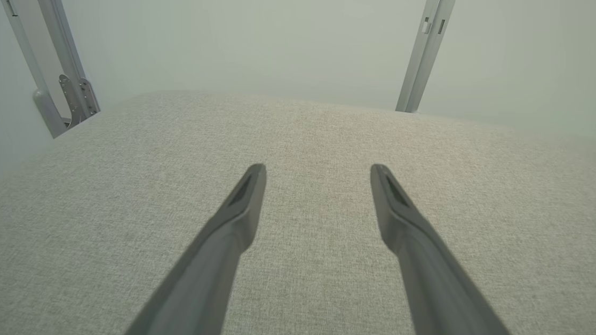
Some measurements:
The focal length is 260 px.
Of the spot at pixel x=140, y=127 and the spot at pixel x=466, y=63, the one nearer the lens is the spot at pixel x=140, y=127.
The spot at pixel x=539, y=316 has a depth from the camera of 169 mm.
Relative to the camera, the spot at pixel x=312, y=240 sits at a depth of 206 mm.
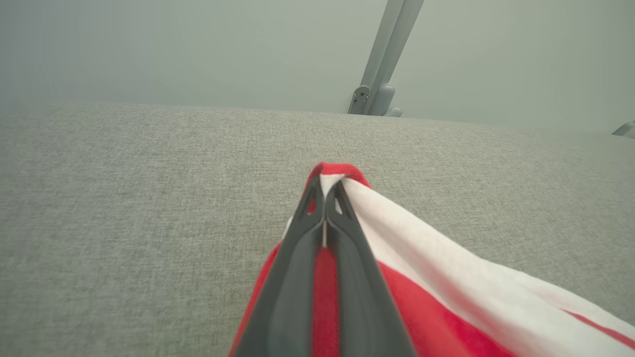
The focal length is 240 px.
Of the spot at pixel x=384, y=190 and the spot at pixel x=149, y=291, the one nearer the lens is the spot at pixel x=149, y=291.
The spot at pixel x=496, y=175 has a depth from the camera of 176 mm.
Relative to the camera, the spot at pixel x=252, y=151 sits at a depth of 145 mm.
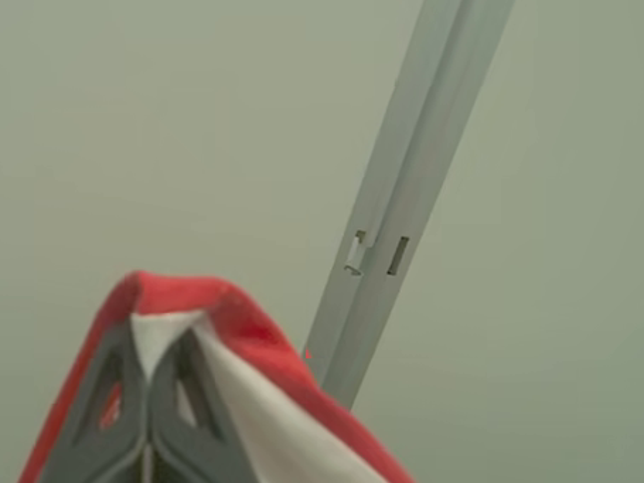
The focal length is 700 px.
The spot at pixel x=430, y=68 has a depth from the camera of 472 mm.
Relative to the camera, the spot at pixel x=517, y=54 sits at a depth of 493 mm.
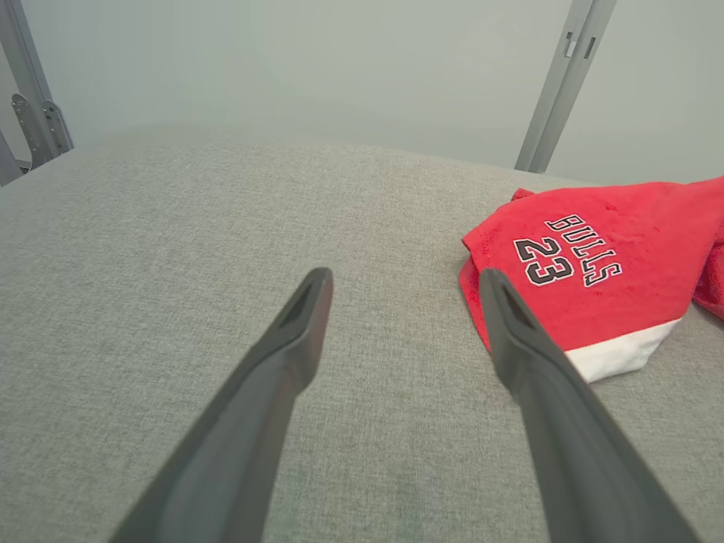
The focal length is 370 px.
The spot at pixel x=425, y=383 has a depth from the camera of 181 mm.
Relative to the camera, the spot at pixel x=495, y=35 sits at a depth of 553 mm.
